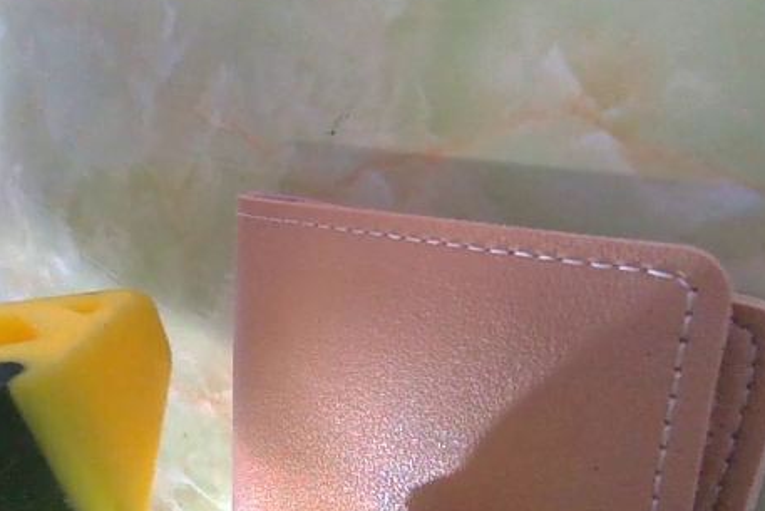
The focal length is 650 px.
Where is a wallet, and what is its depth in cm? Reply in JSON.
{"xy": [558, 404], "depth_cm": 7.9}
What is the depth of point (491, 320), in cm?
8.4
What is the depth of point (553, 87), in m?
0.083
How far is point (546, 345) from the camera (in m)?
0.079
